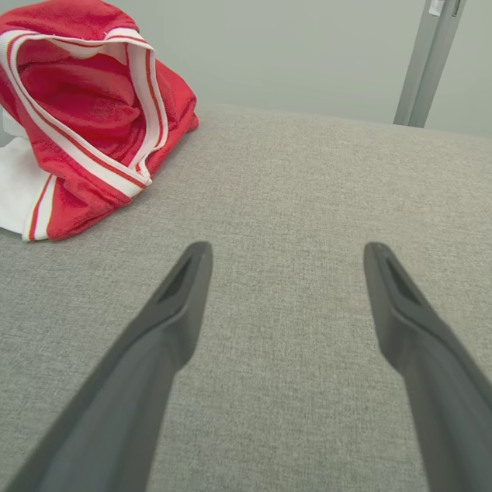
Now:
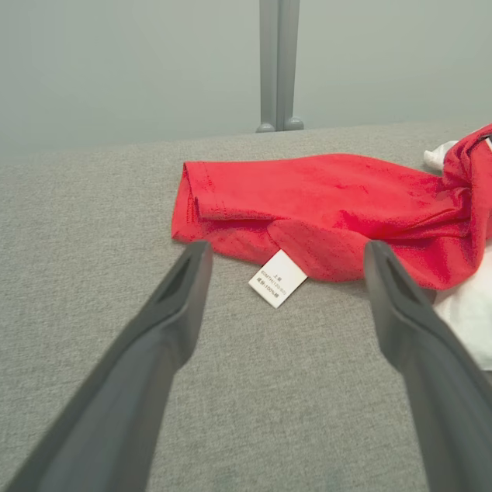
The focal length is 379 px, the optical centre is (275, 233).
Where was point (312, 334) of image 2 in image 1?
[445, 260]
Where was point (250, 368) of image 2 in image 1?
hidden
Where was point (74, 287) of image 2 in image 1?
[251, 182]
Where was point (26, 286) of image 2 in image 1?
[216, 174]
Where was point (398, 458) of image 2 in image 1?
out of view
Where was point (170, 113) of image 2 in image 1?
[313, 103]
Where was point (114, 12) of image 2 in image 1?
[293, 6]
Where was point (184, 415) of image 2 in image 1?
[333, 279]
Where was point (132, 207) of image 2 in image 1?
[296, 145]
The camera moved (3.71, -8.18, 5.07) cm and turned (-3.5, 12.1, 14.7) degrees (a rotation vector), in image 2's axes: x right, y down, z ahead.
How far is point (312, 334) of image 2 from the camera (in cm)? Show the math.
Same point in image 1: (445, 260)
Lens distortion: small
Without the rotation = (445, 260) rotated by (3.5, -12.1, -14.7) degrees = (355, 205)
Disparity in y = 205 − 334 = -129 px
Pixels from centre = 205 − 233 = -28 px
Depth = (focal length × move down − pixels from centre × move ahead) / disparity = (379 × (-8.18) − (-28) × 5.07) / (-129) = (-3100.22 − (-141.96)) / (-129) = -2958.26 / (-129) = 22.9 cm
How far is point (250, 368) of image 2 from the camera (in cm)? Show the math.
Same point in image 1: hidden, so can't triangulate
Estimated depth ≈ 21.1 cm
